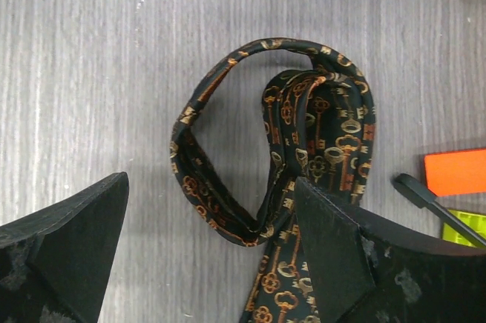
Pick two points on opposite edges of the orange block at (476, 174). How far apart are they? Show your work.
True size ≈ 2.4 cm
Edge pixels: (474, 149), (478, 191)
Size in pixels = √((478 − 474)² + (191 − 149)²) = 42 px
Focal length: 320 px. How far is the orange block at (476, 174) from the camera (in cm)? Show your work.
Depth = focal length × true size ÷ size in pixels = 320 × 2.4 ÷ 42 = 18.3 cm
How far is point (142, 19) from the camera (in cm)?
18.8
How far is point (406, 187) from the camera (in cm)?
18.3
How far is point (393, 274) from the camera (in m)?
0.067
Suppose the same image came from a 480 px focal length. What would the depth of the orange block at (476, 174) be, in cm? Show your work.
Depth = focal length × true size ÷ size in pixels = 480 × 2.4 ÷ 42 = 27.4 cm
